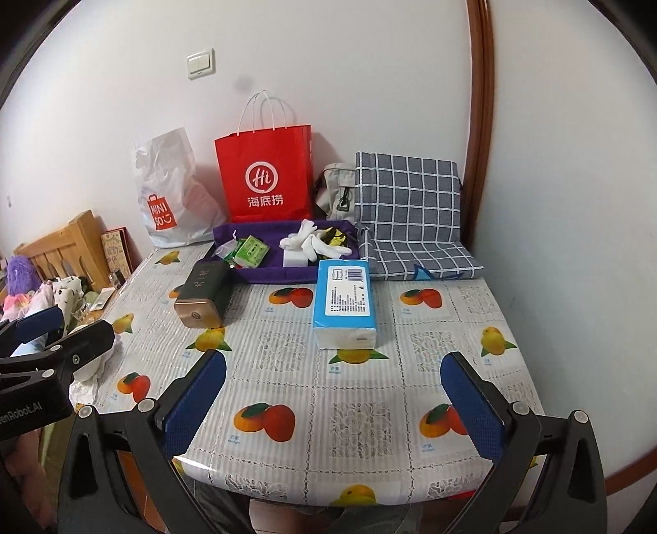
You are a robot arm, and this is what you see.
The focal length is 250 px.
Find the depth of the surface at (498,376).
31.8 cm.
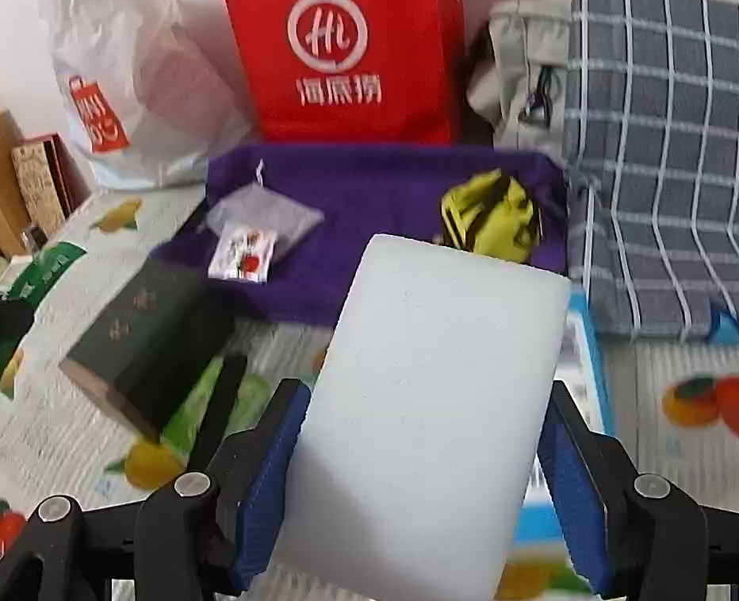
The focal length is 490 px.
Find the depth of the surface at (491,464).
9.2 cm.
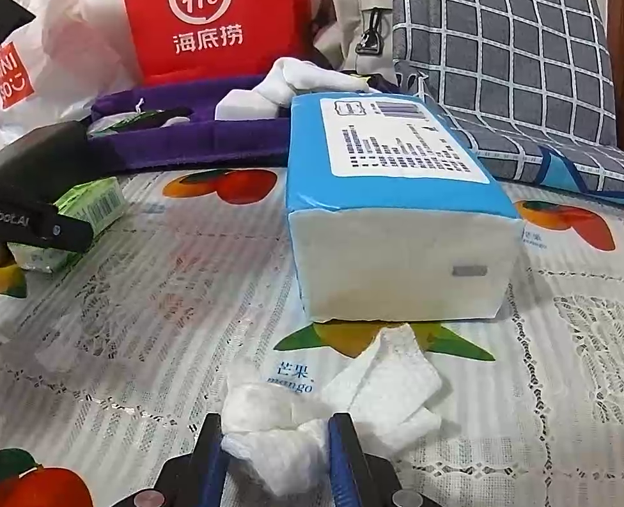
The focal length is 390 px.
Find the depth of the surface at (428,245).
14.0 cm.
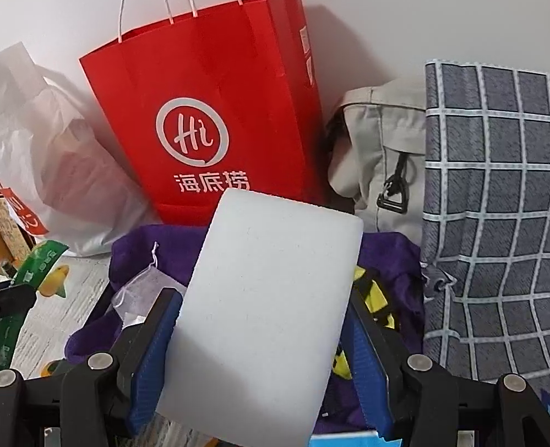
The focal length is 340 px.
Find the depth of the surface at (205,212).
42.4 cm.
